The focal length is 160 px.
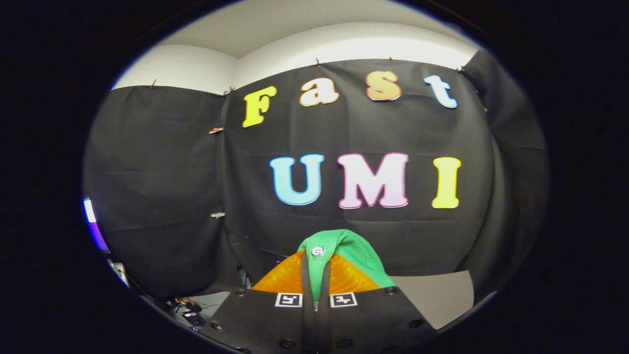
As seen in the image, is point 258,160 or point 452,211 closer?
point 452,211

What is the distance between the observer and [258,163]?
37.61 inches

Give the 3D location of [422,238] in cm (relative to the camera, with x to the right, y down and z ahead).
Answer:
(55.4, 33.2, 68.4)

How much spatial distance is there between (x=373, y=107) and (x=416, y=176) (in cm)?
46.8

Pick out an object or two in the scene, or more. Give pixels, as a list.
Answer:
- green garment (354, 255)
- small white button (317, 251)
- grey table (437, 300)
- white wall (344, 46)

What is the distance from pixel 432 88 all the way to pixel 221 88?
1.80m

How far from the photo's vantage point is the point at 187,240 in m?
0.73

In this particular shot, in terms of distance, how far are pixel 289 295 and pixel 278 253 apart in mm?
1032

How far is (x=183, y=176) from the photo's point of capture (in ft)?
2.52

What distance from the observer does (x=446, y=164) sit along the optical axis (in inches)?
24.76

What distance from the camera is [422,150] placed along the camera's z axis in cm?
67.2

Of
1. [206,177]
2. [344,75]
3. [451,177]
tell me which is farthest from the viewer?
[206,177]

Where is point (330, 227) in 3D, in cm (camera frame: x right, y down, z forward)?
(6.7, 27.3, 84.1)

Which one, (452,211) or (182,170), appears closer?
(452,211)

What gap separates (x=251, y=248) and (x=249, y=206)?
374 mm

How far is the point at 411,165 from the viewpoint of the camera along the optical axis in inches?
27.53

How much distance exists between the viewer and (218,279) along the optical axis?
877 millimetres

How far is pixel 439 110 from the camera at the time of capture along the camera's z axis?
0.60m
